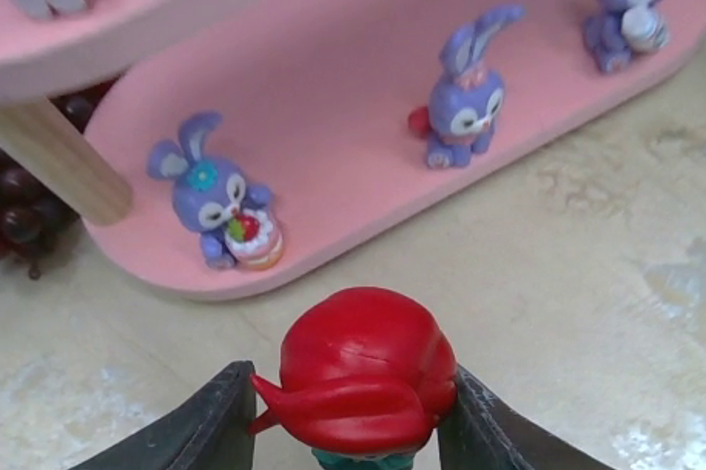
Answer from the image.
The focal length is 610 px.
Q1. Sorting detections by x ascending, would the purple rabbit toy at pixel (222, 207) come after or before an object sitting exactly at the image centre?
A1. before

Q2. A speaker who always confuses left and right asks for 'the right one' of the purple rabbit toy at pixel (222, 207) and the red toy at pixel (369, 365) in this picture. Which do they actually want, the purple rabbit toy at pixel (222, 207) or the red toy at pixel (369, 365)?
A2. the purple rabbit toy

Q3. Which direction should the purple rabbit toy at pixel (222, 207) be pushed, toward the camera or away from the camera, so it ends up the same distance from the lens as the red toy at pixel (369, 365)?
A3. toward the camera

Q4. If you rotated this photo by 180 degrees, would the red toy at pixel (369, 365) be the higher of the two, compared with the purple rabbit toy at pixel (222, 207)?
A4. yes

